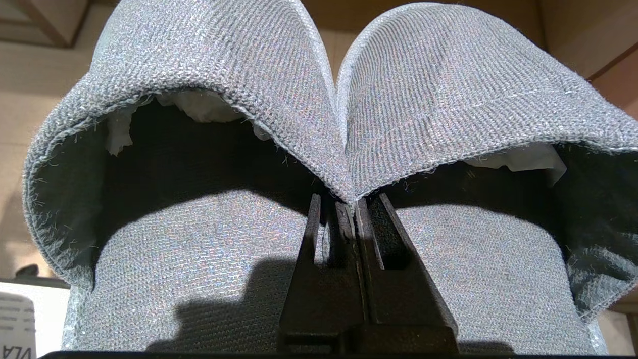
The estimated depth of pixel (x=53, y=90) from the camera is 28 in.
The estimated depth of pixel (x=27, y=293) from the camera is 14 in.
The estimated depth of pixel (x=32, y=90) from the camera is 28 in.
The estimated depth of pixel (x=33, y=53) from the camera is 30 in.
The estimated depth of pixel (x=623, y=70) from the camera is 25 in.
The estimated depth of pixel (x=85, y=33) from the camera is 30 in.
